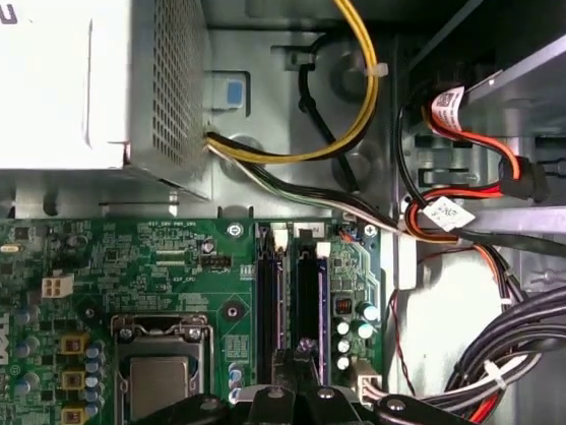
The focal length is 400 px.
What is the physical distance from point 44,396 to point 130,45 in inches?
8.13

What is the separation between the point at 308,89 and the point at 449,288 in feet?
0.465

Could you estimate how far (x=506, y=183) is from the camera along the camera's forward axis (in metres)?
0.149

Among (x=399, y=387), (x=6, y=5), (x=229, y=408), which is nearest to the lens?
(x=6, y=5)

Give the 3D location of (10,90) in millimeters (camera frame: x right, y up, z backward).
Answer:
(-51, 23, -72)

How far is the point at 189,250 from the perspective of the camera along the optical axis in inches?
8.39

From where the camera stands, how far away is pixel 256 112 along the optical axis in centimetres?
22.8

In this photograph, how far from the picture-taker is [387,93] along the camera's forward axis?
0.232 meters

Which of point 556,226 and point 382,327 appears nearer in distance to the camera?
point 556,226

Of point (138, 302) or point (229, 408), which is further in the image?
point (138, 302)

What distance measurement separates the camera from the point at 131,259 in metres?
0.211

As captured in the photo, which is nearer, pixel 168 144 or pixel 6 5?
pixel 6 5

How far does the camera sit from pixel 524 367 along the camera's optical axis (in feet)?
0.544

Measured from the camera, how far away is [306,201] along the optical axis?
0.699ft

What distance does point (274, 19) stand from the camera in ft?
0.713

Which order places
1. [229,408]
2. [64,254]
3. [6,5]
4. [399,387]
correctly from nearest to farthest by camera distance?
[6,5] → [229,408] → [64,254] → [399,387]

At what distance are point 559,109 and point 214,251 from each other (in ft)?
0.566

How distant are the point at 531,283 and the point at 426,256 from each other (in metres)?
0.062

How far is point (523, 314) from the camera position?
167 mm

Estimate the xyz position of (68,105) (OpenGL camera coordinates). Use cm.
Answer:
(-4.0, 2.0, -7.3)

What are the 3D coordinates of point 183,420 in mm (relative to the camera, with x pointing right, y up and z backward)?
(-22, -46, -89)

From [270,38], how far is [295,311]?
15.3 cm

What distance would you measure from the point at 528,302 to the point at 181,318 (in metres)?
0.161
